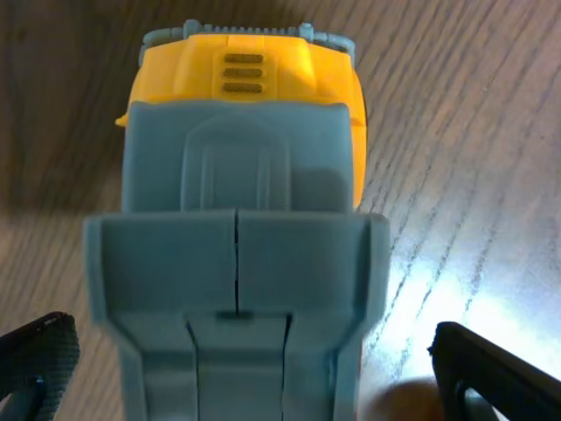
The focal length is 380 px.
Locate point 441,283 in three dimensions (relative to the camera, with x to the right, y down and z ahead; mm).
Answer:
(58, 26, 141)

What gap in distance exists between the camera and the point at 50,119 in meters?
0.12

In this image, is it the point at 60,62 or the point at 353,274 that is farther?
the point at 60,62

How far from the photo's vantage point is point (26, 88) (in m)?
0.12

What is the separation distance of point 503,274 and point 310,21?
0.362 ft

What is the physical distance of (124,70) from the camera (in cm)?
11.8

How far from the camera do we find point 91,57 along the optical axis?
0.12 metres

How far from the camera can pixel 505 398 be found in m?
0.07

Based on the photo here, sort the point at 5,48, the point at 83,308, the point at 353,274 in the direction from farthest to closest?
the point at 83,308
the point at 5,48
the point at 353,274

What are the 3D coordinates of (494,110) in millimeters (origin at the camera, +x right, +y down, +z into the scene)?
(70, -33, 128)

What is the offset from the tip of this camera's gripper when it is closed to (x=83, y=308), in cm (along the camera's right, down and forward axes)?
(-6.6, 0.2, 4.1)

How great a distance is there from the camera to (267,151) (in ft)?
0.22

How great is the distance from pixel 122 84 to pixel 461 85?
0.359ft

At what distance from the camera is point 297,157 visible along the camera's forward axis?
6.8cm

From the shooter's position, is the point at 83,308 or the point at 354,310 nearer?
the point at 354,310

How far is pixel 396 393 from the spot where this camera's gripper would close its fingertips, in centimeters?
8.5

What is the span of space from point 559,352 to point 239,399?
138mm

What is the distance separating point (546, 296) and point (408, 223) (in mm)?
60

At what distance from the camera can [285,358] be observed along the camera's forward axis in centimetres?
7.2

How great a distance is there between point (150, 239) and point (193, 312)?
0.57 inches

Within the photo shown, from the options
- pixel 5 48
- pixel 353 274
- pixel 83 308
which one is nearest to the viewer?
pixel 353 274

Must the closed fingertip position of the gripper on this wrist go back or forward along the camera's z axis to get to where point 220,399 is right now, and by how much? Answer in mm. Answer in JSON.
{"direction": "back", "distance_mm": 20}

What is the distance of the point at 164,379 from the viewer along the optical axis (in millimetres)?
71

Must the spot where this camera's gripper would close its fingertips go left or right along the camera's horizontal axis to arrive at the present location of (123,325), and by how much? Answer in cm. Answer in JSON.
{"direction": "left", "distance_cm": 1.9}

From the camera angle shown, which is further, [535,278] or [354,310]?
[535,278]

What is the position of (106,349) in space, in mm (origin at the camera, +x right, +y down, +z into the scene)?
(-66, 53, 140)
